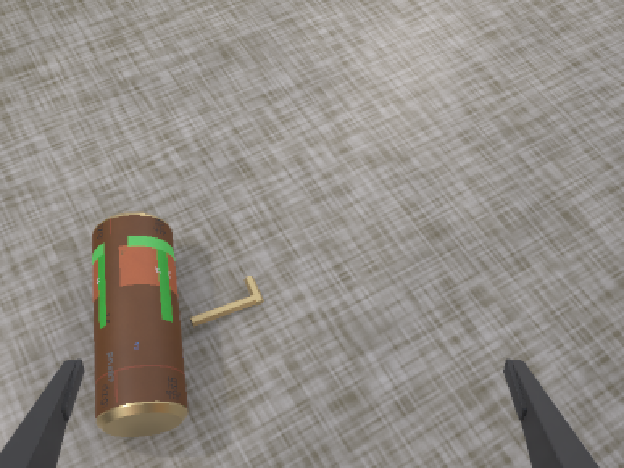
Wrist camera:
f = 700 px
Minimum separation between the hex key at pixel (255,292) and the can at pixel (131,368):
1.2cm
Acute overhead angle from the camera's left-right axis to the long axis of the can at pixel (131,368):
80 degrees
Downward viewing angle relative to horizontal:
58 degrees
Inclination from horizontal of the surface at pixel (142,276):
17 degrees
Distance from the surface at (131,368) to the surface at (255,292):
11.0cm
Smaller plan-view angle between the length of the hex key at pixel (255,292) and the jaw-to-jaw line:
23 degrees
